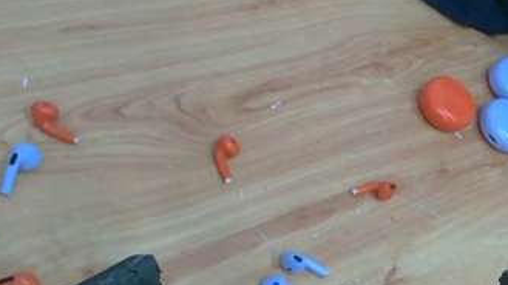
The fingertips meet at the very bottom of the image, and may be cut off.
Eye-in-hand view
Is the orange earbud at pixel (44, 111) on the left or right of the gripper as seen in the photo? Left.
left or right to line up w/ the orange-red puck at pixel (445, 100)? Right.
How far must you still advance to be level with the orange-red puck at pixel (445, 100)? 0.296m.
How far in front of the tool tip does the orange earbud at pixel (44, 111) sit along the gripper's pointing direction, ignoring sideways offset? 0.182m.
